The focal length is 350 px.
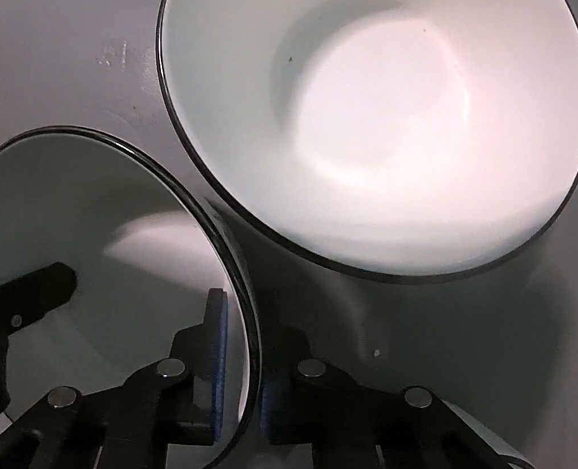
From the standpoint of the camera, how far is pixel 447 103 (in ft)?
0.35

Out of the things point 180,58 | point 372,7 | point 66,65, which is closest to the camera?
point 180,58

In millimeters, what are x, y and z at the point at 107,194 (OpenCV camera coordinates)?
(-70, -15, 121)

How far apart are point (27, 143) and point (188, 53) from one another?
0.183 feet

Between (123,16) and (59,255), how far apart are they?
0.372 ft

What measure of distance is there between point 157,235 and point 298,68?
83 millimetres

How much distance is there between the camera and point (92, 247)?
0.424ft

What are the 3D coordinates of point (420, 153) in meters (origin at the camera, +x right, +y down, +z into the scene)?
(0.046, -0.027, 0.112)

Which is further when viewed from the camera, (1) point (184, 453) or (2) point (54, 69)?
(2) point (54, 69)

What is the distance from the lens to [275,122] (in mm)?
114

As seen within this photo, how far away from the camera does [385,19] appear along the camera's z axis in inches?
4.31

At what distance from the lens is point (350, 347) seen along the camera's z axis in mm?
135

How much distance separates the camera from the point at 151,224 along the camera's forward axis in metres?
0.13

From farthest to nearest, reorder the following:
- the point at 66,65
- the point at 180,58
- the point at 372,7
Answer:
the point at 66,65
the point at 372,7
the point at 180,58

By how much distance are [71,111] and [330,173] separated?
122 millimetres

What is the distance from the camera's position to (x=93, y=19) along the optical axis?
126 millimetres

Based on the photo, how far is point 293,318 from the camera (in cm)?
13.6

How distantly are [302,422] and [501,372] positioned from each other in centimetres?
11.8

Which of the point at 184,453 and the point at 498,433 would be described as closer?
the point at 184,453

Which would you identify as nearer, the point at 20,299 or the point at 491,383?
the point at 20,299

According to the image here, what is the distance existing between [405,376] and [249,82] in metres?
0.13

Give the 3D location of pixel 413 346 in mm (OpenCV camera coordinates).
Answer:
(52, 46, 133)

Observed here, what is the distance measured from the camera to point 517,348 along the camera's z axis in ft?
0.42
